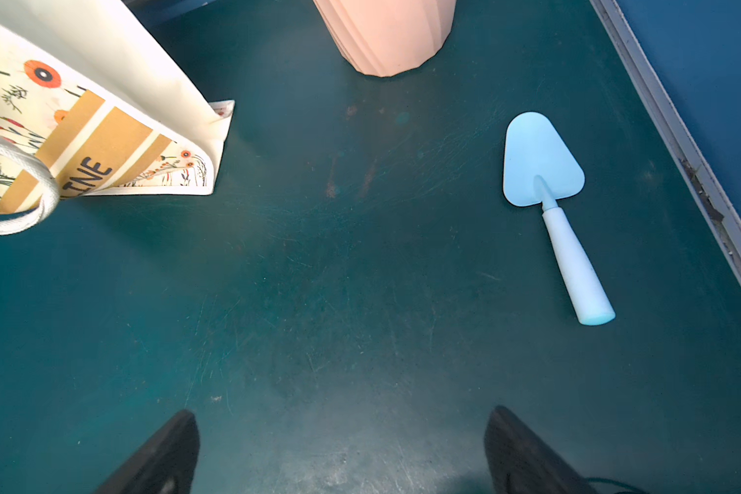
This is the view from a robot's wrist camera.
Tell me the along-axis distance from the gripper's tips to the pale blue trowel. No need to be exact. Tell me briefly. 27 cm forward.
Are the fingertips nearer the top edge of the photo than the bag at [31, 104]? No.
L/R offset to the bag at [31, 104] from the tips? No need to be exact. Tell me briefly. 29 cm left, more or less.
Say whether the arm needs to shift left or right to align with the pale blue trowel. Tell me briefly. Going by the photo, right.
